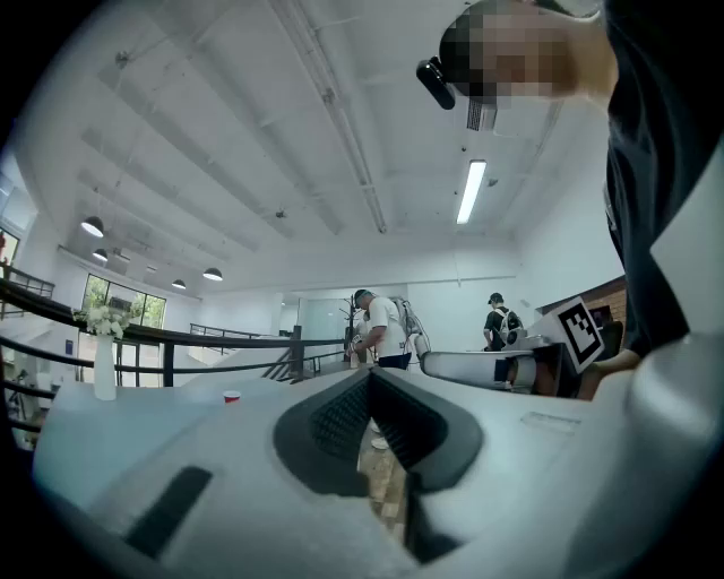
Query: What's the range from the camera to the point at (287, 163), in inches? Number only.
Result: 89.5
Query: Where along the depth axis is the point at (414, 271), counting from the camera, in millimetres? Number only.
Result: 3508
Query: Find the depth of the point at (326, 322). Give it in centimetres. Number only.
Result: 564.4
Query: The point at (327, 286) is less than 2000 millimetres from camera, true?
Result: No
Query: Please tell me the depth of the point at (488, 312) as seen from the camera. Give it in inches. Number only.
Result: 116.4
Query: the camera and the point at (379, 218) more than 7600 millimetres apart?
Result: No
